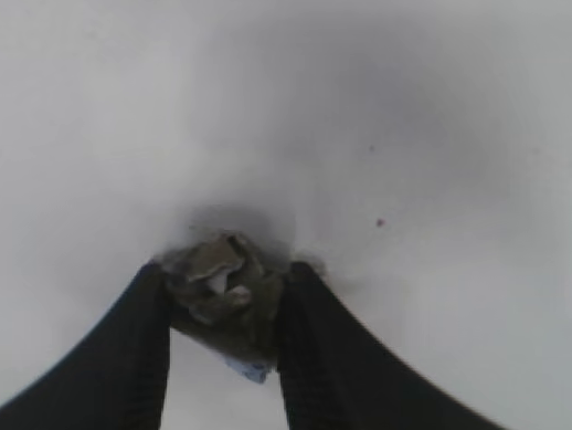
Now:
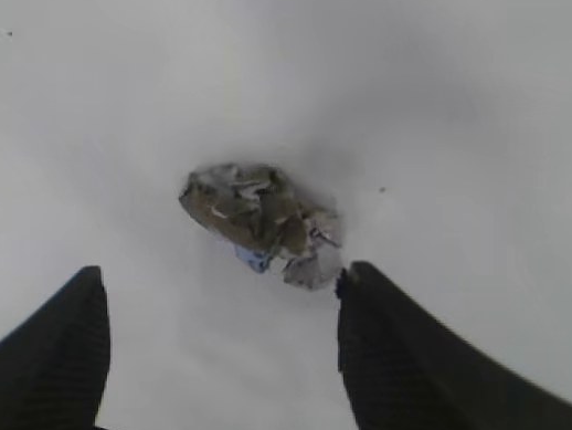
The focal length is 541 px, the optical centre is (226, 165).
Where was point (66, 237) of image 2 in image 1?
out of view
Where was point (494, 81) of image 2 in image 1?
[563, 87]
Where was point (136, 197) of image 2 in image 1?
[68, 245]
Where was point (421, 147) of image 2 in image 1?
[458, 176]
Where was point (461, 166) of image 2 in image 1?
[509, 199]
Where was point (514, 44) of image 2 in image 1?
out of view
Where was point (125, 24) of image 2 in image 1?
[36, 8]
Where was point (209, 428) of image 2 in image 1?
out of view
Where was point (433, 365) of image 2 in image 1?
on the gripper
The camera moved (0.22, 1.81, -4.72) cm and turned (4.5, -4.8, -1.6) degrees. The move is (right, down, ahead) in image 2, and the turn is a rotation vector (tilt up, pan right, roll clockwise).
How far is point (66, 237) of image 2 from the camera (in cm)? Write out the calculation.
Same point in image 1: out of view, so can't triangulate
Estimated depth ≈ 18.8 cm
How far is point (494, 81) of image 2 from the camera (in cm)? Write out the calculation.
Same point in image 1: (563, 87)
Lens distortion: small
With the camera's turn undone = (563, 87) rotated by (-4.5, 4.8, 1.6) degrees = (628, 137)
Shift in x = 628 - 494 = 134 px
Pixels from centre = 628 - 226 = 402 px
Depth = (focal length * move right - pixels from centre * move ahead) / shift = (541 * 0.22 - 402 * (-4.72)) / 134 = (119.02 - (-1897.44)) / 134 = 2016.46 / 134 = 15.0 cm
